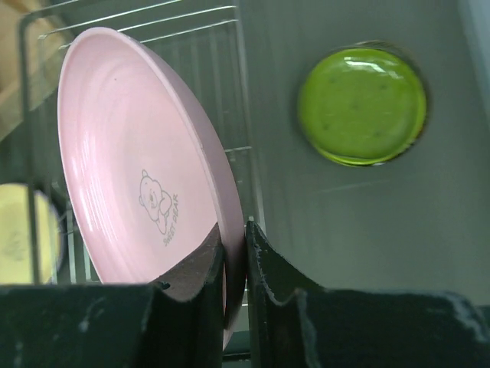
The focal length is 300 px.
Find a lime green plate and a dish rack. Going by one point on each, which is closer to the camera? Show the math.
Lime green plate: pixel (363, 101), depth ~ 39.0 cm
Dish rack: pixel (197, 37), depth ~ 47.6 cm
Compare the depths: 39.0 < 47.6
Answer: lime green plate
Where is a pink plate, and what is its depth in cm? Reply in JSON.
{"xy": [150, 182], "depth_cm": 19.4}
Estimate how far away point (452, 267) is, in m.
0.39
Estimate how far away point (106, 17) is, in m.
0.51
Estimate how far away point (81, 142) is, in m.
0.23
